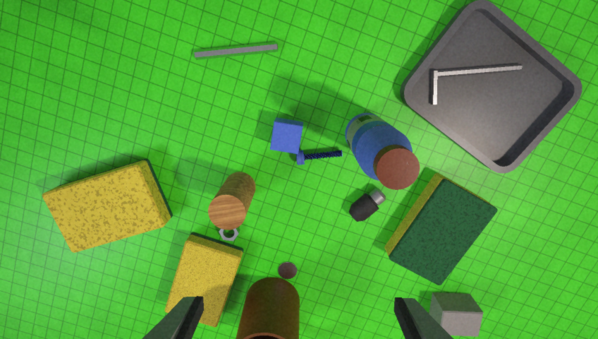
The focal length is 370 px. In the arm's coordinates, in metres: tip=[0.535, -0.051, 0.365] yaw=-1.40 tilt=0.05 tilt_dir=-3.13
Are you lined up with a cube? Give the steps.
Cube: pixel (286, 135)
Where the gripper would land: (301, 137)
Gap right in the picture ≈ -0.015 m
Gap up in the picture ≈ 0.007 m
Picture right, in the arm's axes = (cos(yaw), sin(yaw)) = (cos(-1.40), sin(-1.40)) = (0.170, -0.985)
Picture up, in the arm's axes = (-sin(yaw), cos(yaw)) = (0.985, 0.170)
Move = gap right × picture right + gap up × picture up = -0.015 × (0.170, -0.985) + 0.007 × (0.985, 0.170) = (0.004, 0.016) m
Target = tip + move = (0.535, -0.051) + (0.004, 0.016) = (0.539, -0.035) m
Distance to move = √(0.004² + 0.016²) = 0.016 m
Lined up (within 0.02 m)? 0.016 < 0.02, so yes
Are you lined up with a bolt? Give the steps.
Bolt: pixel (319, 155)
Where the gripper would land: (301, 137)
Gap right in the picture ≈ 0.018 m
Gap up in the picture ≈ -0.017 m
Picture right, in the arm's axes = (cos(yaw), sin(yaw)) = (cos(-1.40), sin(-1.40)) = (0.170, -0.985)
Picture up, in the arm's axes = (-sin(yaw), cos(yaw)) = (0.985, 0.170)
Move = gap right × picture right + gap up × picture up = 0.018 × (0.170, -0.985) + (-0.017) × (0.985, 0.170) = (-0.014, -0.021) m
Target = tip + move = (0.535, -0.051) + (-0.014, -0.021) = (0.521, -0.072) m
Distance to move = √((-0.014)² + (-0.021)²) = 0.025 m
Lined up (within 0.02 m)? 0.025 ≥ 0.02, so no
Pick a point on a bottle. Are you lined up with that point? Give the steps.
Bottle: pixel (382, 151)
Where the gripper would land: (301, 137)
Gap right in the picture ≈ 0.056 m
Gap up in the picture ≈ 0.016 m (measured parallel to the ground, though from here the point appears below the landing spot)
Picture right, in the arm's axes = (cos(yaw), sin(yaw)) = (cos(-1.40), sin(-1.40)) = (0.170, -0.985)
Picture up, in the arm's axes = (-sin(yaw), cos(yaw)) = (0.985, 0.170)
Move = gap right × picture right + gap up × picture up = 0.056 × (0.170, -0.985) + 0.016 × (0.985, 0.170) = (0.025, -0.052) m
Target = tip + move = (0.535, -0.051) + (0.025, -0.052) = (0.560, -0.103) m
Distance to move = √(0.025² + (-0.052)²) = 0.058 m
Lined up (within 0.02 m)? 0.058 ≥ 0.02, so no
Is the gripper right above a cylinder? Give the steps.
Cylinder: pixel (232, 201)
Where the gripper would land: (301, 137)
Gap right in the picture ≈ -0.063 m
Gap up in the picture ≈ -0.045 m
Picture right, in the arm's axes = (cos(yaw), sin(yaw)) = (cos(-1.40), sin(-1.40)) = (0.170, -0.985)
Picture up, in the arm's axes = (-sin(yaw), cos(yaw)) = (0.985, 0.170)
Move = gap right × picture right + gap up × picture up = -0.063 × (0.170, -0.985) + (-0.045) × (0.985, 0.170) = (-0.055, 0.054) m
Target = tip + move = (0.535, -0.051) + (-0.055, 0.054) = (0.480, 0.003) m
Distance to move = √((-0.055)² + 0.054²) = 0.077 m
Lined up (within 0.02 m)? 0.077 ≥ 0.02, so no
